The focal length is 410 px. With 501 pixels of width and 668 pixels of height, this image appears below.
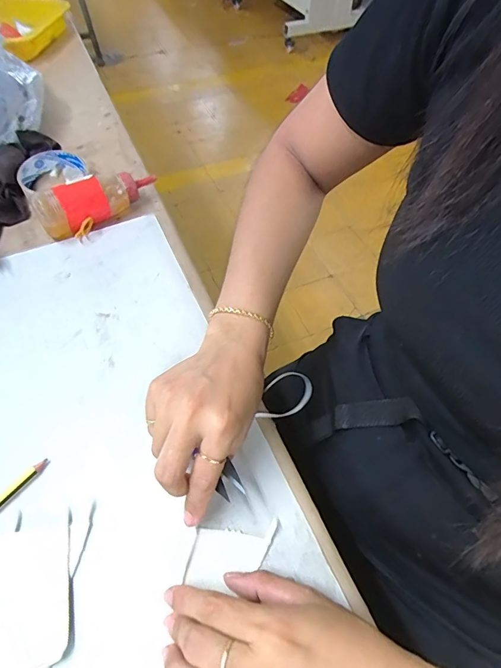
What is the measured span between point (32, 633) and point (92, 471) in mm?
103

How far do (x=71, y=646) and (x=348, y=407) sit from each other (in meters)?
0.27

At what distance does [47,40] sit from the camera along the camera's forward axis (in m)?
0.74

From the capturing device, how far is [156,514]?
1.006 ft

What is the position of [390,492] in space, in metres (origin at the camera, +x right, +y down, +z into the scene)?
(0.114, 0.129, 0.333)

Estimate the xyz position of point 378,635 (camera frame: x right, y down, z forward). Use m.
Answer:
(0.074, 0.174, 0.237)

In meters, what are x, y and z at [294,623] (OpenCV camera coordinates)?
(0.024, 0.161, 0.229)

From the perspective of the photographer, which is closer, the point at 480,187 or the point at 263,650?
the point at 480,187

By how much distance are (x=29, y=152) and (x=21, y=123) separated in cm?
4.5

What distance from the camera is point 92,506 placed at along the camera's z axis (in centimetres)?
30.9

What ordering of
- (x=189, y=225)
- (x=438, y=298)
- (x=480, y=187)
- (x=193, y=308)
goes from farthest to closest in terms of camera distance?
(x=189, y=225) > (x=193, y=308) > (x=438, y=298) > (x=480, y=187)

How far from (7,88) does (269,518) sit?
1.941ft

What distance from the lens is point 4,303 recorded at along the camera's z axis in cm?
41.6

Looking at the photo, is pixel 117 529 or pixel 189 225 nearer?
pixel 117 529

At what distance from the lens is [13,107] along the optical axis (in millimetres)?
530

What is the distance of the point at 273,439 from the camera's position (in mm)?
349

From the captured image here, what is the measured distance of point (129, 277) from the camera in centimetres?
44.2

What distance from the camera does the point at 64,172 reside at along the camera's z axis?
0.54 m

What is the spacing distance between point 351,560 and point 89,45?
2680mm

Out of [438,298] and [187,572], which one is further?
[187,572]

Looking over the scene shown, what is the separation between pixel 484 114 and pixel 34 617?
381 mm

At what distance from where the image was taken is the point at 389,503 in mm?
336

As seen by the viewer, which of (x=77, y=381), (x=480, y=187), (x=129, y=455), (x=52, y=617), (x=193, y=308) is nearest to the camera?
(x=480, y=187)
